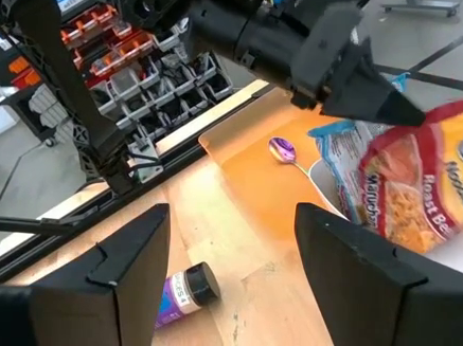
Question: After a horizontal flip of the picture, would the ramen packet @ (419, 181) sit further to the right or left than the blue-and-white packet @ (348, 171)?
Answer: Left.

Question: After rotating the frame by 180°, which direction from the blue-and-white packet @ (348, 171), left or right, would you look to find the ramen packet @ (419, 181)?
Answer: Left.

